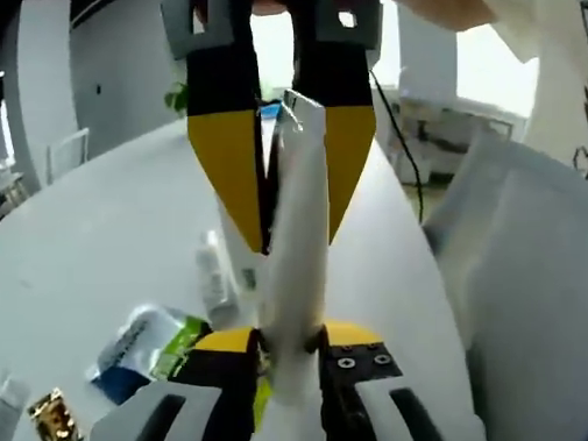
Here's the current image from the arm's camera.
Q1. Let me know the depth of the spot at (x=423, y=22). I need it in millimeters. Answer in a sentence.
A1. Looking through the camera, the spot at (x=423, y=22) is about 1500 mm away.

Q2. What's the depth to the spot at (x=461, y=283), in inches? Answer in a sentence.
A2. The z-distance from the camera to the spot at (x=461, y=283) is 9.8 in.

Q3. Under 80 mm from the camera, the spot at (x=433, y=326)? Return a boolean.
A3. false

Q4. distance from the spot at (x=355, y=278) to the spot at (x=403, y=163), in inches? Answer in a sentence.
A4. Measured in 3D, the distance from the spot at (x=355, y=278) to the spot at (x=403, y=163) is 83.4 in.

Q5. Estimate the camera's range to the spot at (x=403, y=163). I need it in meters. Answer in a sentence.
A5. In camera coordinates, the spot at (x=403, y=163) has a depth of 2.067 m.

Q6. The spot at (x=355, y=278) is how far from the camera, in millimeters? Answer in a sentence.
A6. Looking through the camera, the spot at (x=355, y=278) is about 256 mm away.

